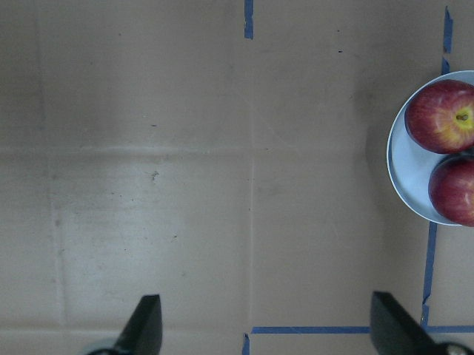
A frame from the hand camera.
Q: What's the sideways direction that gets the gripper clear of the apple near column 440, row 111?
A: left
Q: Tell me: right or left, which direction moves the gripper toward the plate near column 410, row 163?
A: right
